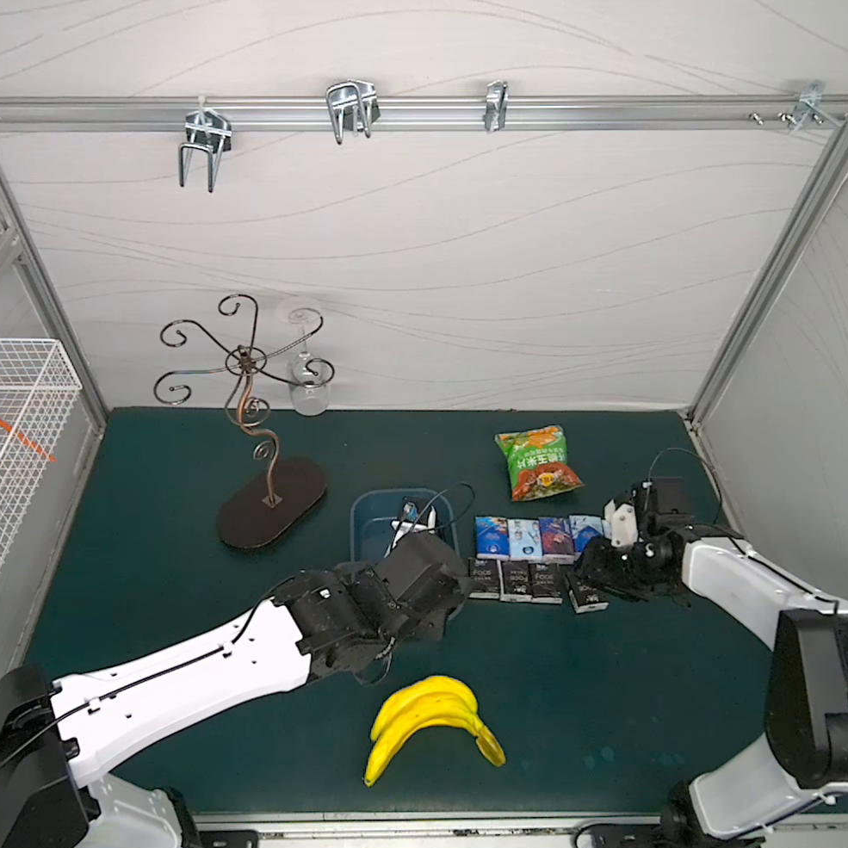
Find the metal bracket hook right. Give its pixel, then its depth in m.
(811, 94), 0.778 m
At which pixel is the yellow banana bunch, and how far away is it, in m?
(446, 702), 0.822 m
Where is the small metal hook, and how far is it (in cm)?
(495, 107), 80.1 cm
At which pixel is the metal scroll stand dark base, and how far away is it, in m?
(247, 359), 0.862 m
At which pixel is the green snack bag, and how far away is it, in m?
(538, 463), 1.099 m
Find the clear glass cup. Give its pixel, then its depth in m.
(308, 396), 1.014 m
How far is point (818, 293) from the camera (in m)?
0.945
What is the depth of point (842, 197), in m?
0.910
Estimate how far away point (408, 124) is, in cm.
81.0
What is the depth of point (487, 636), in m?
0.947
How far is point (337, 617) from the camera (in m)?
0.521
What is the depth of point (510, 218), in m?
0.963
